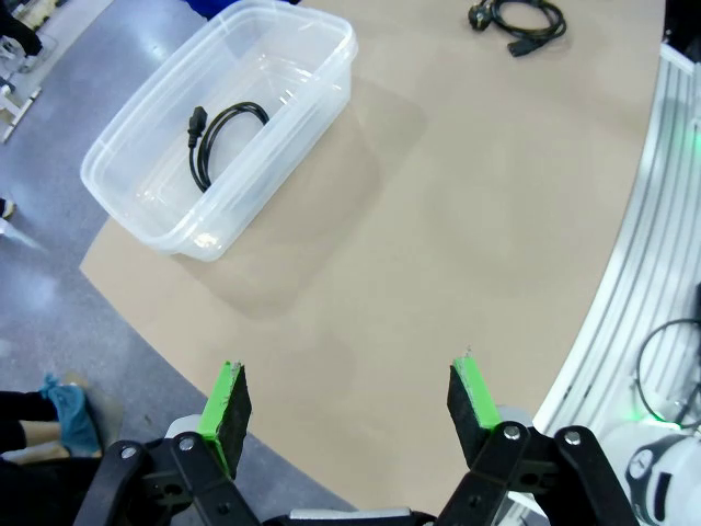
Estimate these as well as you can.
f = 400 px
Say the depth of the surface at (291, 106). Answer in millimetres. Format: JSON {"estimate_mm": 372}
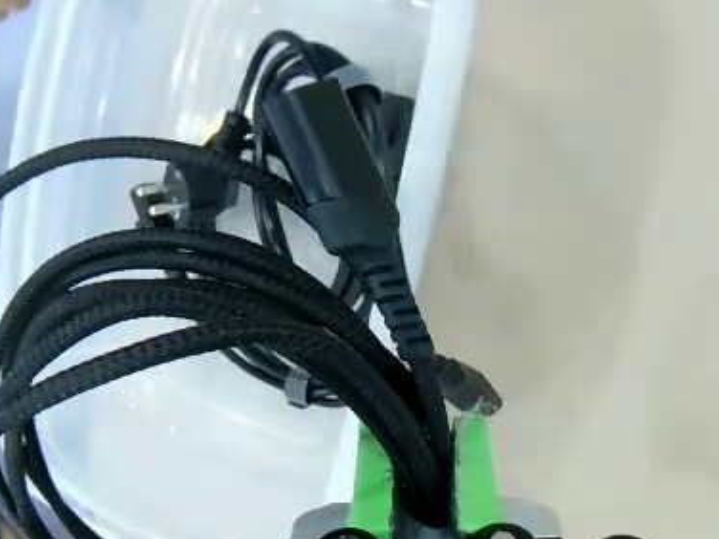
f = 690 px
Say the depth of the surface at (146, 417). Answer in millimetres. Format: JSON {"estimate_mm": 435}
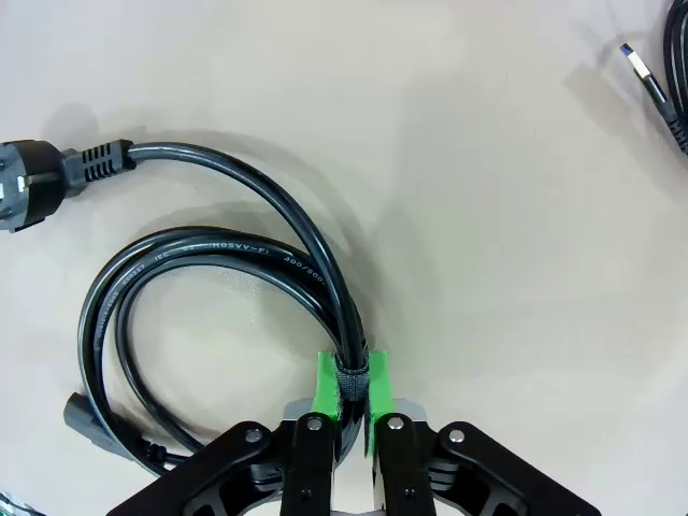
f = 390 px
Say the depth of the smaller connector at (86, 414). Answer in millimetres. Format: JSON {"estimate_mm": 163}
